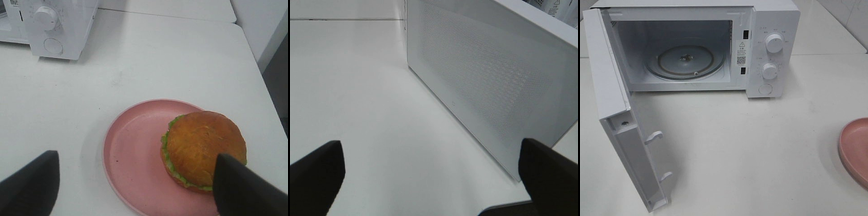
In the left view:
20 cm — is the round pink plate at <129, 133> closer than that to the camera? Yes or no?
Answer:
No.
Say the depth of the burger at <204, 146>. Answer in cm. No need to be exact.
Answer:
That's 31 cm.
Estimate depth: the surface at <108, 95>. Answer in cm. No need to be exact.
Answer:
About 48 cm from the camera.
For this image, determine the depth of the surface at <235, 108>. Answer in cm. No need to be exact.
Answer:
48 cm, roughly.
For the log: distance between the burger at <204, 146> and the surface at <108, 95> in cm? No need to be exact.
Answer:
23 cm or so.
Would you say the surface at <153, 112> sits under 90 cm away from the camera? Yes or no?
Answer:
Yes.
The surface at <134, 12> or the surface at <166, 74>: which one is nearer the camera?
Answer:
It looks like the surface at <166, 74> is nearer.
